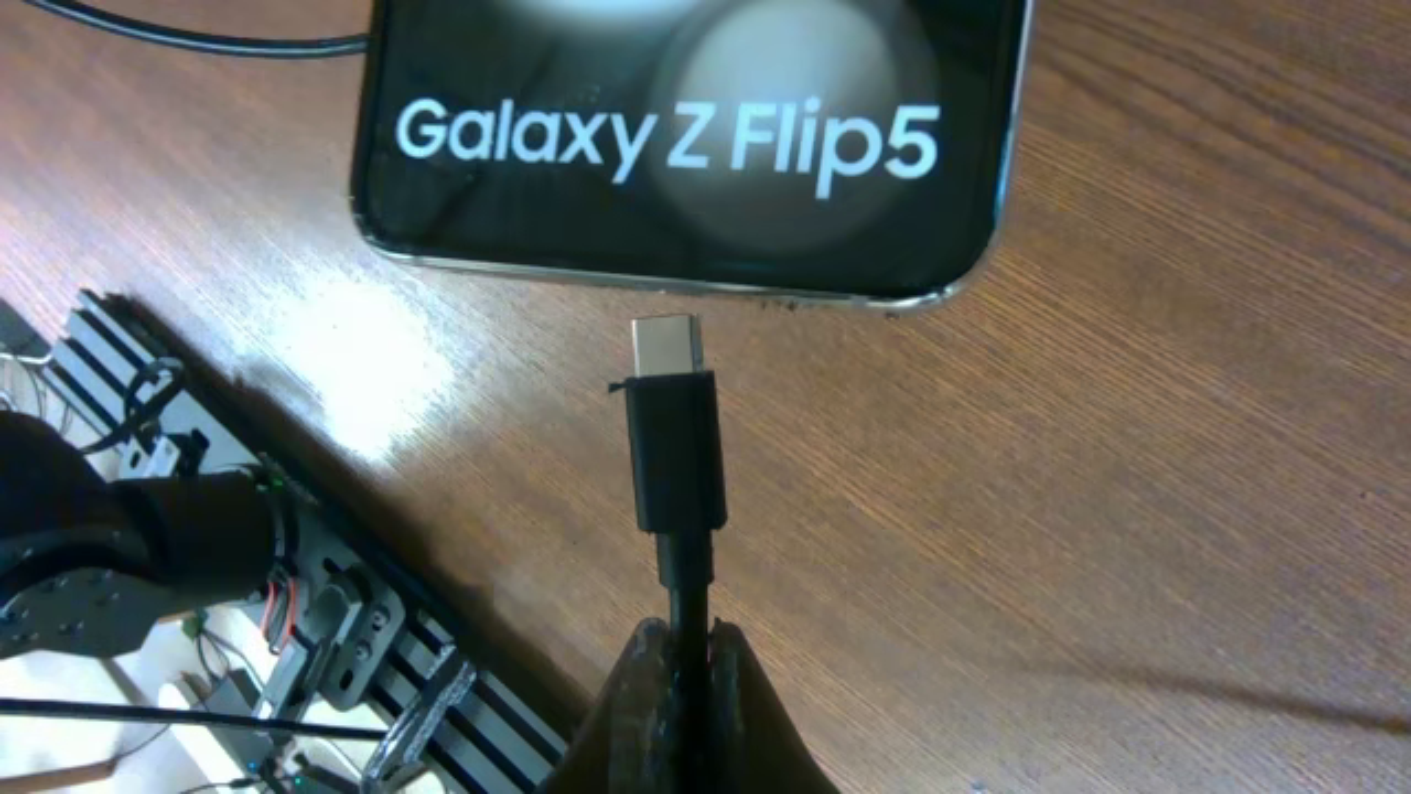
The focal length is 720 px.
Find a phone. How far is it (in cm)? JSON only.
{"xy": [664, 144], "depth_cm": 7.4}
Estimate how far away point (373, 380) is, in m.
0.373
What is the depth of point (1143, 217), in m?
0.257
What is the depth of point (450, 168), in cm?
8.0
